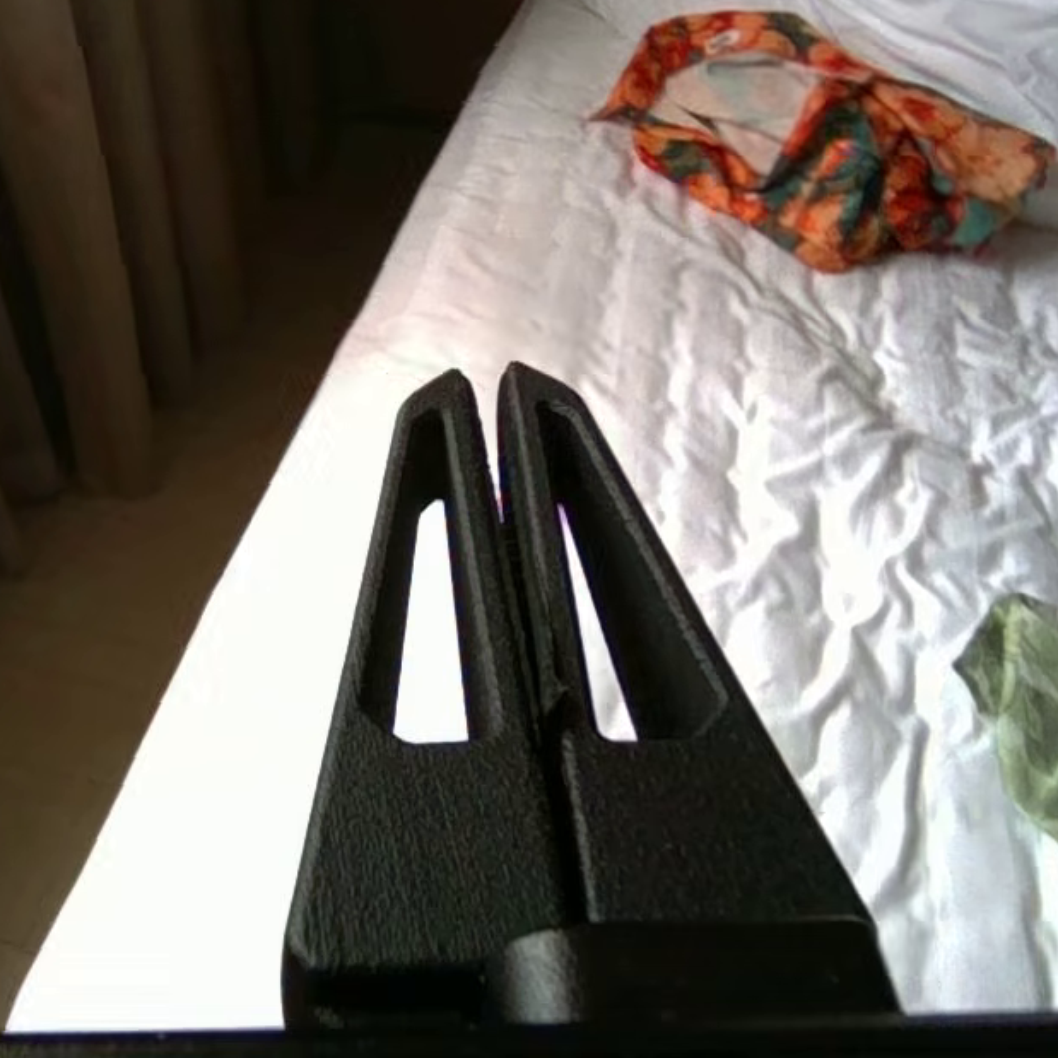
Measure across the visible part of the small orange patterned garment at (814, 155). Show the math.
Real size ~ 19.3 cm
Endpoints: (773, 239), (861, 63)
Size in pixels = sqrt((861 - 773)**2 + (239 - 63)**2) = 197 px
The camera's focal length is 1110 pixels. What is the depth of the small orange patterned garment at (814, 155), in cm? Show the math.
Distance = focal length * real size / size in pixels = 1110 * 19.3 / 197 = 108.7 cm
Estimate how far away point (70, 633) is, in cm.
151.8
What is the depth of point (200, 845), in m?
0.671
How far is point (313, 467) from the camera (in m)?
0.895
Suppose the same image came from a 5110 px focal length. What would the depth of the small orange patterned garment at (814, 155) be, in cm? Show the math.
Distance = focal length * real size / size in pixels = 5110 * 19.3 / 197 = 500.6 cm
